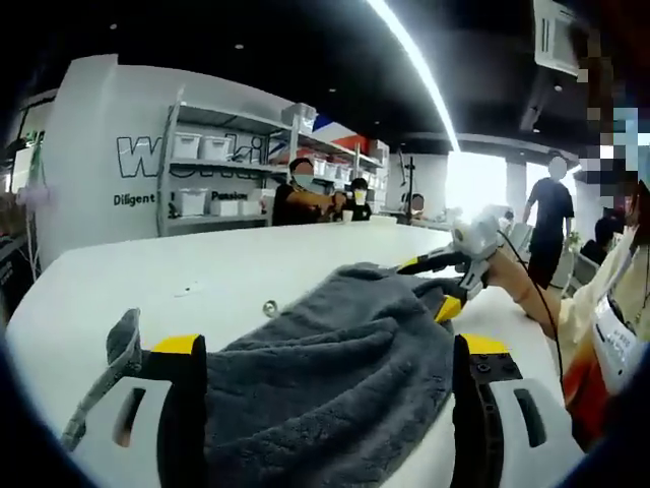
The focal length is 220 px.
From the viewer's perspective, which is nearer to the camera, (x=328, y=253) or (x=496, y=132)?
(x=328, y=253)

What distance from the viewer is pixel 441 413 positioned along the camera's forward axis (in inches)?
5.02

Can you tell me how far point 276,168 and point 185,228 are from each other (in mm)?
1306

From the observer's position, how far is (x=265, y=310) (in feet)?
1.00

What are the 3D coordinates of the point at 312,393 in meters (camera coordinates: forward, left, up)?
(0.153, 0.014, -0.129)

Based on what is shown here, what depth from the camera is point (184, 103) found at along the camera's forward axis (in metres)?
1.32

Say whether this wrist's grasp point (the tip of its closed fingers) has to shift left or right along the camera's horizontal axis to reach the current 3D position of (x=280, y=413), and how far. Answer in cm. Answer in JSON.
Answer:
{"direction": "left", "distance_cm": 3.5}

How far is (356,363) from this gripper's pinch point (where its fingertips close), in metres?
0.10

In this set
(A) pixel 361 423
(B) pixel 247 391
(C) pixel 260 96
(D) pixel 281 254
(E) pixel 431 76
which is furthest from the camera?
(C) pixel 260 96

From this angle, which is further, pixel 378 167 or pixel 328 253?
pixel 378 167

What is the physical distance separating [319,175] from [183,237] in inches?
102.65

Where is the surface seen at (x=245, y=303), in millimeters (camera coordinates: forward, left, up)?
(318, 134, -95)

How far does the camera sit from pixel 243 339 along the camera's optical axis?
0.22 meters

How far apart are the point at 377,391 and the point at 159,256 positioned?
629 millimetres

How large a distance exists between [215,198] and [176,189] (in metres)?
0.56

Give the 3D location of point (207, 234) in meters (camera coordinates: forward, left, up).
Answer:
(0.829, 0.525, 0.042)

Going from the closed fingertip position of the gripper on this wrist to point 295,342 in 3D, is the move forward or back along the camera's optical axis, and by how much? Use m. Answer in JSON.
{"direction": "forward", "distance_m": 0.091}

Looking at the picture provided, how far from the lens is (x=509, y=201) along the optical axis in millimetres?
4063

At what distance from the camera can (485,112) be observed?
2608mm

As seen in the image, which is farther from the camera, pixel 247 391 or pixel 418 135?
pixel 418 135

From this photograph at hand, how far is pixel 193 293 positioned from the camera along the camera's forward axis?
32.1cm

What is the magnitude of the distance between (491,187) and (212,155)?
608.2 cm

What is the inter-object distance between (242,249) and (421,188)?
6.21 meters

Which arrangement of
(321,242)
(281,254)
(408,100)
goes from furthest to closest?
(408,100), (321,242), (281,254)

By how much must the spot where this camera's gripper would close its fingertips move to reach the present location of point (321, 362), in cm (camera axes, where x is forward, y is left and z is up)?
(5.9, 0.4, -6.2)

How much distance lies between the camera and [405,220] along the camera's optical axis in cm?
229.5

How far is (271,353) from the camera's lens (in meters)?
0.17
